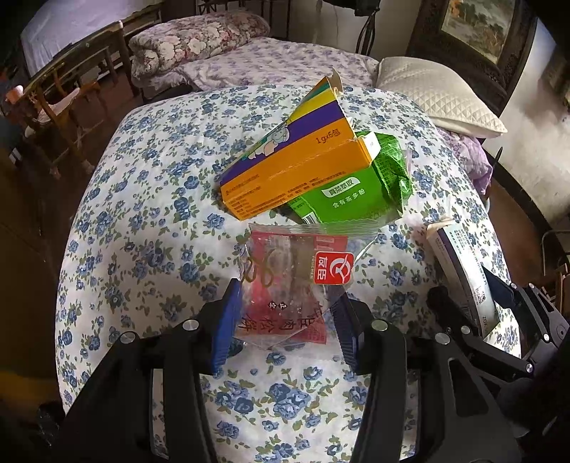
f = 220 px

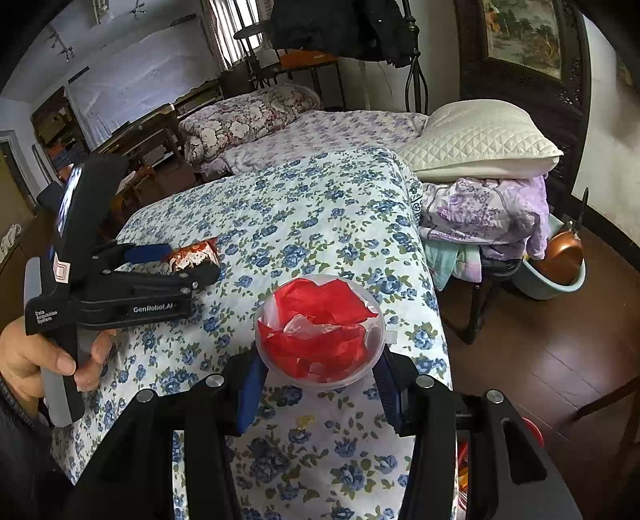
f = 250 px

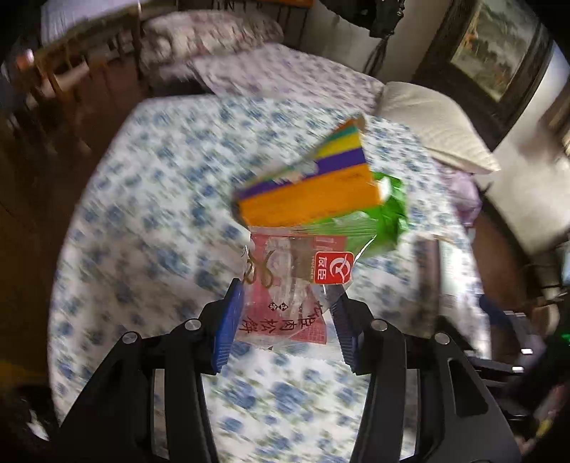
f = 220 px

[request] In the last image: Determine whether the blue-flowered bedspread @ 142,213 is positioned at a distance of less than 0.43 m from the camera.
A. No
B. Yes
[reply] B. Yes
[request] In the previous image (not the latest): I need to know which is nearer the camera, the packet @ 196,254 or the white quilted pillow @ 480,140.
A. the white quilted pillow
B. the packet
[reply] B. the packet
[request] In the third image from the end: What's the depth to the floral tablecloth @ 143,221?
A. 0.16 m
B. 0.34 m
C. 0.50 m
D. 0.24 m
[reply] A. 0.16 m
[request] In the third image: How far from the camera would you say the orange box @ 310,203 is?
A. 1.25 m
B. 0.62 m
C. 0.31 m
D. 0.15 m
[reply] D. 0.15 m
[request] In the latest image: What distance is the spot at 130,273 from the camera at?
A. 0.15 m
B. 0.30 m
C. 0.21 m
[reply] A. 0.15 m
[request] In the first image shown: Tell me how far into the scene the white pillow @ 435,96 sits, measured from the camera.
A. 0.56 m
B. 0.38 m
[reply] B. 0.38 m
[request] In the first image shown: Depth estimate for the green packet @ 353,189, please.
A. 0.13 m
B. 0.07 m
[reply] A. 0.13 m
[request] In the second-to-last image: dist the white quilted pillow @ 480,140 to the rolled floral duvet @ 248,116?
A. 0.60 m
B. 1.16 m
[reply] B. 1.16 m
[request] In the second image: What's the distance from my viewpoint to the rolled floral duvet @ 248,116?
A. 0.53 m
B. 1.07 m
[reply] B. 1.07 m
